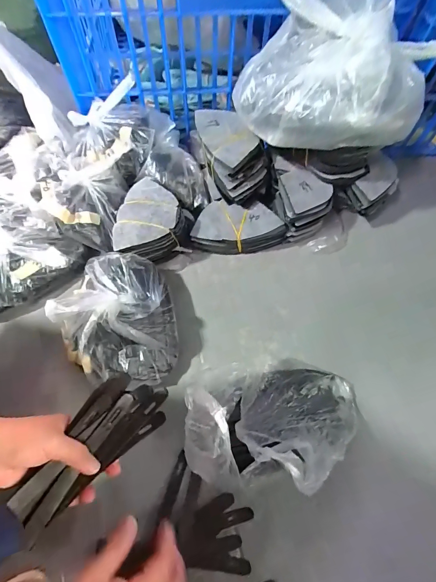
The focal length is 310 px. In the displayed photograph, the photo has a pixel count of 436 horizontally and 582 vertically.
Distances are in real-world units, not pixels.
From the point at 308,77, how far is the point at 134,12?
0.295 m

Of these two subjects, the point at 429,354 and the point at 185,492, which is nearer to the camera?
the point at 185,492

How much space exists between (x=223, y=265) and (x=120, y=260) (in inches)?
7.27

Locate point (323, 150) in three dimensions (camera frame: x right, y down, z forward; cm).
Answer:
(17.5, -23.2, 51.7)

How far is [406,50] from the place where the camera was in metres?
0.480

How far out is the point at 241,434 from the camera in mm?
357

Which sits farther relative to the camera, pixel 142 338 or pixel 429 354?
pixel 429 354

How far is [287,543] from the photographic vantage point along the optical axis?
39.3 centimetres

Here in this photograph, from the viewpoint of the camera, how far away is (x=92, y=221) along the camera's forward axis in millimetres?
547

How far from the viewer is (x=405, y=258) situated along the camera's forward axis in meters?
0.609

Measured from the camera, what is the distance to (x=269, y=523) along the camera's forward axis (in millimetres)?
403

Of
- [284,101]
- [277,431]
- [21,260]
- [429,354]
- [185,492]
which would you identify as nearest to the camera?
[277,431]

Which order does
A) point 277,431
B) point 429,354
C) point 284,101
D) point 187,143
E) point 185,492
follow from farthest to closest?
point 187,143 → point 429,354 → point 284,101 → point 185,492 → point 277,431

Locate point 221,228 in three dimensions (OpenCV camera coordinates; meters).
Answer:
(0.006, -0.115, 0.575)

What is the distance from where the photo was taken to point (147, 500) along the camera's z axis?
42.9 centimetres

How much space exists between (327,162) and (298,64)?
0.518 ft

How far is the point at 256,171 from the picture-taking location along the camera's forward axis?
1.900ft

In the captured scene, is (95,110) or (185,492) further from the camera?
(95,110)

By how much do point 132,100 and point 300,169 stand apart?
0.345 m

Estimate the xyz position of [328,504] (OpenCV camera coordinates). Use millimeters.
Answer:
(141, 272, 398)

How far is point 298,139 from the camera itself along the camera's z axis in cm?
49.4

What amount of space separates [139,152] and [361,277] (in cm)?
49.2

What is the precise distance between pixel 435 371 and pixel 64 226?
729 mm
